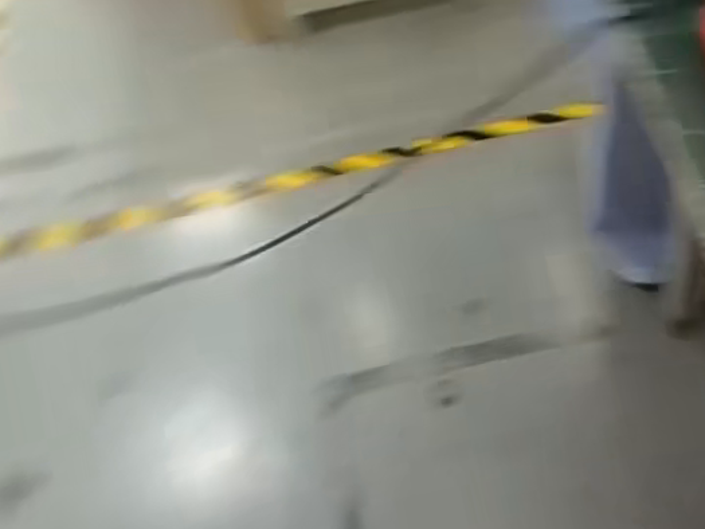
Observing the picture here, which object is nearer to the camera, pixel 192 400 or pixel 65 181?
pixel 192 400

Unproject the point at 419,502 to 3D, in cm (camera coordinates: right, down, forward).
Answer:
(10.9, 37.7, 129.3)

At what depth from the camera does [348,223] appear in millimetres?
1636

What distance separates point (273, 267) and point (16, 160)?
0.658 meters

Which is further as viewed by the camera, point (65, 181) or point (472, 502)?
point (65, 181)

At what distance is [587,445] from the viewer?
1.269m

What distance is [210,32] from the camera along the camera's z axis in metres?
1.991

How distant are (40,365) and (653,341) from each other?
107.5 cm

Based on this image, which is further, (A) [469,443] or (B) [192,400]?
(B) [192,400]

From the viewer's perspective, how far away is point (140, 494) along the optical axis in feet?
5.206

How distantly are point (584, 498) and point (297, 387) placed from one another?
62.1 cm

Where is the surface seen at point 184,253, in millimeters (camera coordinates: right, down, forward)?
(-322, -23, 1780)

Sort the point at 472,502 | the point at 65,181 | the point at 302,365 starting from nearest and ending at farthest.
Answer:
the point at 472,502 < the point at 302,365 < the point at 65,181

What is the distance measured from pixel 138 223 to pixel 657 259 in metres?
1.042

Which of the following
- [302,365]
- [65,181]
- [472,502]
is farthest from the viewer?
[65,181]

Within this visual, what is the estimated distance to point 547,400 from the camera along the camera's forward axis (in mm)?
1310

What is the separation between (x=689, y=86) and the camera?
2.195ft

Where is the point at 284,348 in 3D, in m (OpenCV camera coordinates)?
(-0.118, 0.159, 1.617)

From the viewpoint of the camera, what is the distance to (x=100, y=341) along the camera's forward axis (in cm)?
161.7

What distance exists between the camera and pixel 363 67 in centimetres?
203.8

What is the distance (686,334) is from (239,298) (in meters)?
0.832

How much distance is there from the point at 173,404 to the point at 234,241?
0.348m

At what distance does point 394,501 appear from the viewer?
129.5 cm
